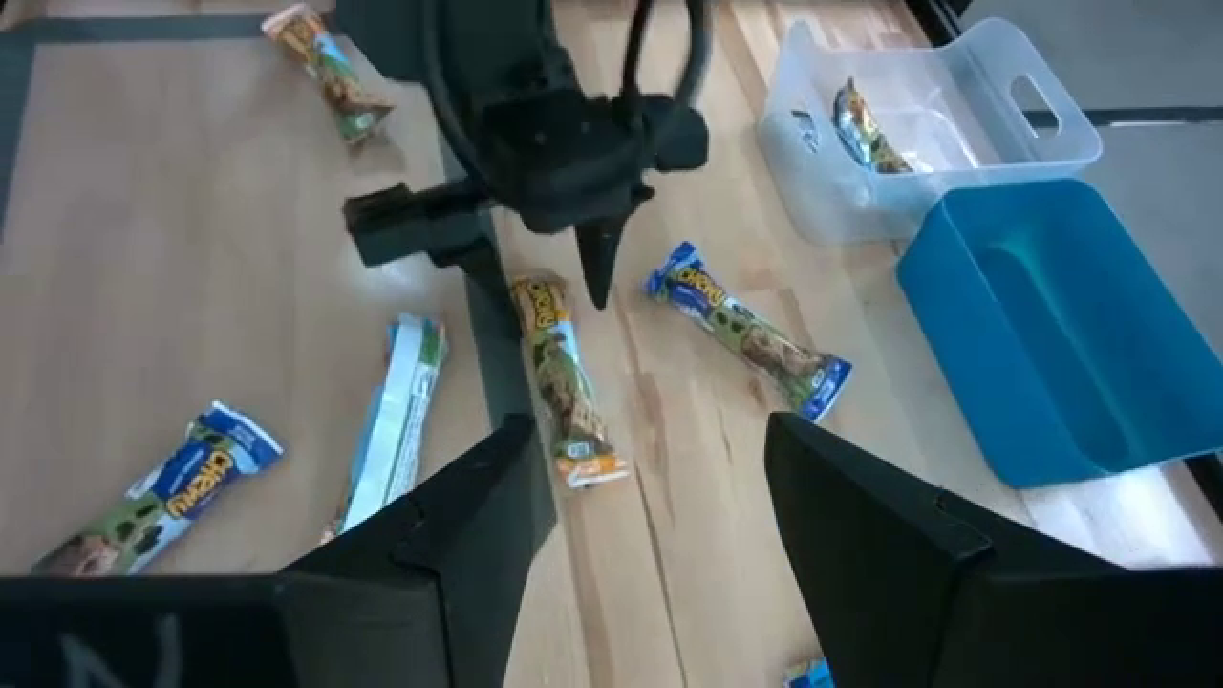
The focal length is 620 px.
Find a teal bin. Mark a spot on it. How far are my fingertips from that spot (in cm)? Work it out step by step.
Where the fingertips would meet: at (668, 448), depth ~ 10.9 cm
Teal bin: at (1072, 352), depth ~ 42.6 cm
Ahead = object depth - fingertip depth = 42.6 - 10.9 = 31.7 cm
Right of the fingertips ~ 31.1 cm
Down from the fingertips ~ -1.1 cm
Distance = sqrt(ahead**2 + right**2 + down**2) = sqrt(31.7**2 + 31.1**2 + (-1.1)**2) = 44.4 cm
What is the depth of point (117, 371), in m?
0.323
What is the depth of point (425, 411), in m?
0.321
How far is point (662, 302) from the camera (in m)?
0.394
